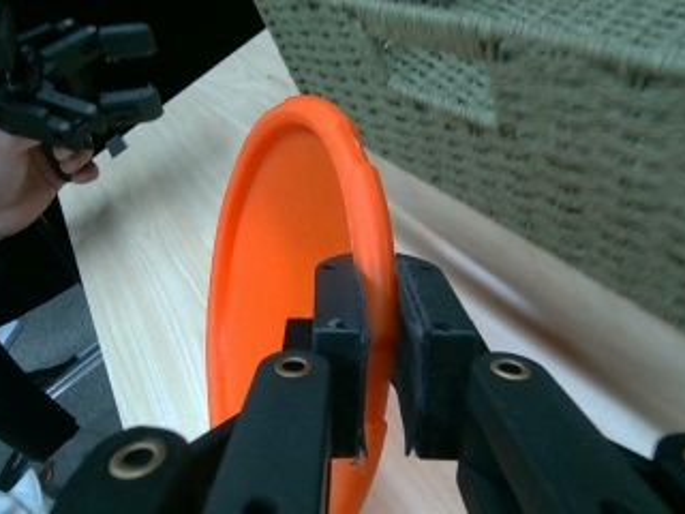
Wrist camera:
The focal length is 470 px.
Measured from the camera, the surface at (146, 191) is 0.451 m away.
In this image, the depth of the surface at (531, 110) is roughly 0.186 m.
The nearer to the camera, of the surface at (414, 296) and the surface at (401, 78), is the surface at (414, 296).
The Euclidean distance from the surface at (531, 110) to the surface at (401, 78) measures 0.096 m.
The vector from the surface at (606, 322) to the surface at (174, 116) has a length of 0.488 m.
The depth at the surface at (174, 116) is 0.533 m.
The surface at (606, 322) sits 0.215 m from the camera.
The distance from the camera to the surface at (386, 277) is 0.093 m.
